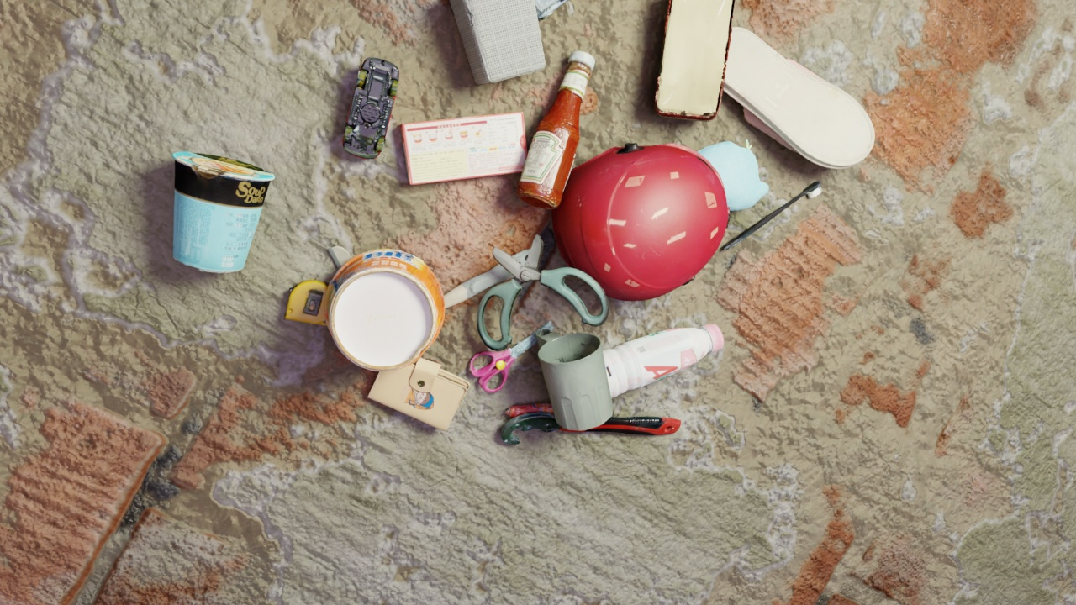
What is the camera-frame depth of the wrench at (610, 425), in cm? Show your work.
Edge pixels: (499, 431), (678, 419)
Real size across the view: about 25.5 cm
Apparent size = sqrt((678 - 499)^2 + (431 - 419)^2) = 179 px
Focal length: about 770 px
Depth = focal length * real size / apparent size = 770 * 25.5 / 179 = 109.7 cm
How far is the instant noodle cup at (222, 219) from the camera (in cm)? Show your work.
Edge pixels: (221, 156), (221, 272)
Real size across the view: about 13.5 cm
Apparent size = 272 - 156 = 116 px
Depth = focal length * real size / apparent size = 770 * 13.5 / 116 = 89.6 cm
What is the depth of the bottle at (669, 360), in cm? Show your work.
Edge pixels: (607, 374), (722, 333)
Real size across the view: about 17.3 cm
Apparent size = sqrt((722 - 607)^2 + (374 - 333)^2) = 122 px
Depth = focal length * real size / apparent size = 770 * 17.3 / 122 = 109.2 cm
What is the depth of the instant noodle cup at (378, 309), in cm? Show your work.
Edge pixels: (385, 249), (385, 370)
Real size across the view: about 14.5 cm
Apparent size = 370 - 249 = 121 px
Depth = focal length * real size / apparent size = 770 * 14.5 / 121 = 92.3 cm
